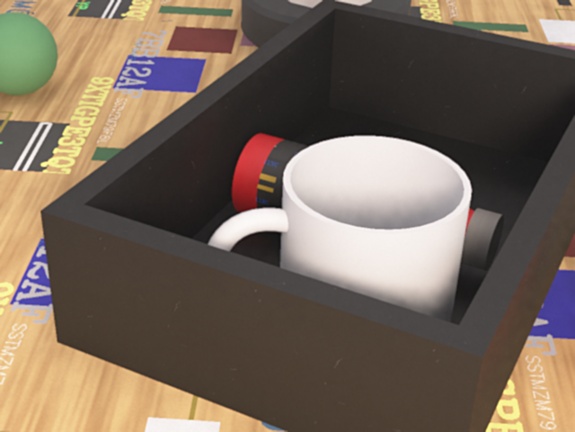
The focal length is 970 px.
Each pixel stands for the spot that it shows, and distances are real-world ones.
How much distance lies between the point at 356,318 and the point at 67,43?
46.9cm

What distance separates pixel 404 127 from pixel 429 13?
219 mm

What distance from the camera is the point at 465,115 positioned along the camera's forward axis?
632mm

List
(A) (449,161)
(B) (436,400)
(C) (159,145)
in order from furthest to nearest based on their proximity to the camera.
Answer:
(C) (159,145) → (A) (449,161) → (B) (436,400)

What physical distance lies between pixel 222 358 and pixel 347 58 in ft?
0.967

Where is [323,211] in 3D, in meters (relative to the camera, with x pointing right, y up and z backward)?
(0.018, 0.002, -0.479)

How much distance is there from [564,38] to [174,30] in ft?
1.051

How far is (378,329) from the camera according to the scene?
1.213 feet

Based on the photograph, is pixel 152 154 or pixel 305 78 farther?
pixel 305 78

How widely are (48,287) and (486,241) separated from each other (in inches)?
8.84

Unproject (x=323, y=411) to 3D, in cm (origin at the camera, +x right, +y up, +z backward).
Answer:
(1.5, -8.1, -40.5)

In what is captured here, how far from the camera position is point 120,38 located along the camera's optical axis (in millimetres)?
772

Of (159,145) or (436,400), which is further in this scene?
(159,145)

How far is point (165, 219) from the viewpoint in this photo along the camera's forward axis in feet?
1.652

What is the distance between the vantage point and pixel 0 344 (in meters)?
0.464

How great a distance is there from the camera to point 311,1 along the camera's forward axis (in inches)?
29.27

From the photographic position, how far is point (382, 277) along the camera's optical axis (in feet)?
1.341

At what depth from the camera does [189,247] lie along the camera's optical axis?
405mm

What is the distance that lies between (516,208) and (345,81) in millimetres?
155

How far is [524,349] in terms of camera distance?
0.473 metres

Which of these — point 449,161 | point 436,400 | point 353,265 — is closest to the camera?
point 436,400

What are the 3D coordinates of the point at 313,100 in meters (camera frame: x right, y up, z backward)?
(0.017, 0.077, -0.646)

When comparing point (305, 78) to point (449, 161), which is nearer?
point (449, 161)
